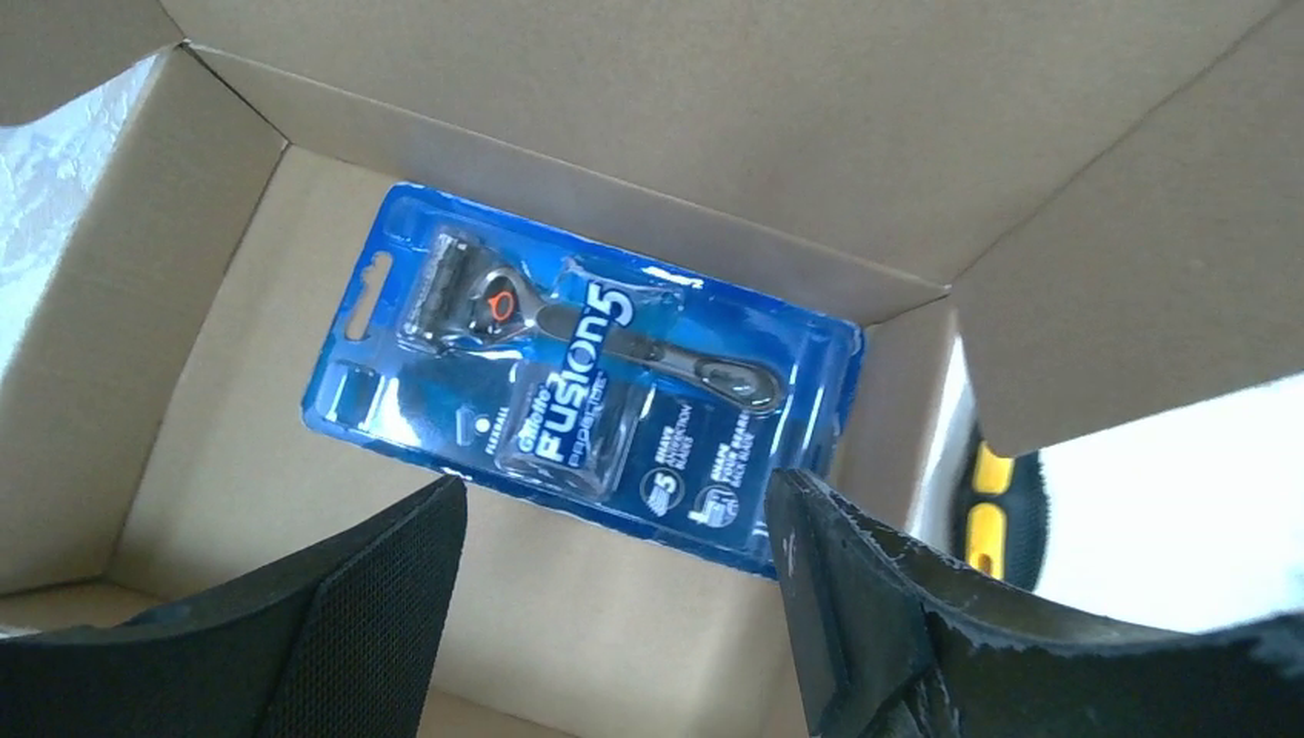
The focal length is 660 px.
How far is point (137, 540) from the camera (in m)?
0.24
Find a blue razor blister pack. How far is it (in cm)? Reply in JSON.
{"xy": [545, 365], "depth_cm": 23.4}
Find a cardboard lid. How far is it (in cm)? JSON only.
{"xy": [69, 39], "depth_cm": 17.3}
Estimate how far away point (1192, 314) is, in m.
0.12
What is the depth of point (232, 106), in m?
0.23
